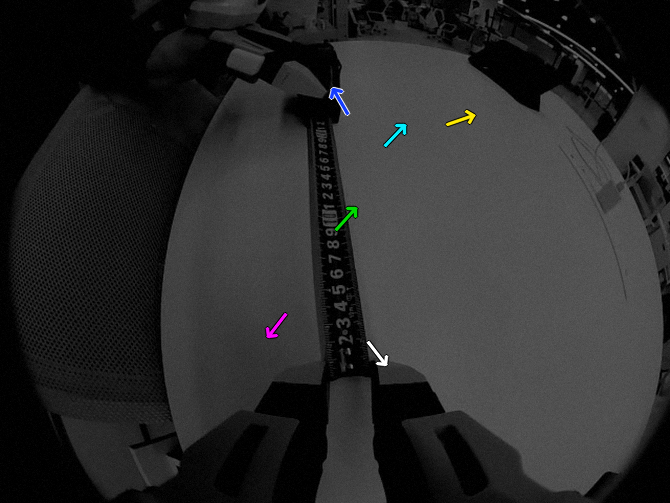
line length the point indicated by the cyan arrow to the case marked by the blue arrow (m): 0.09
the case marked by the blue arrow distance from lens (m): 0.17
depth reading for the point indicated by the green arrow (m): 0.17
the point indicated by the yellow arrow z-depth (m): 0.22
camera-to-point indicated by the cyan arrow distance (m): 0.21
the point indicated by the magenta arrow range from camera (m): 0.13
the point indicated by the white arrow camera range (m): 0.10
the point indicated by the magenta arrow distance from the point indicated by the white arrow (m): 0.08
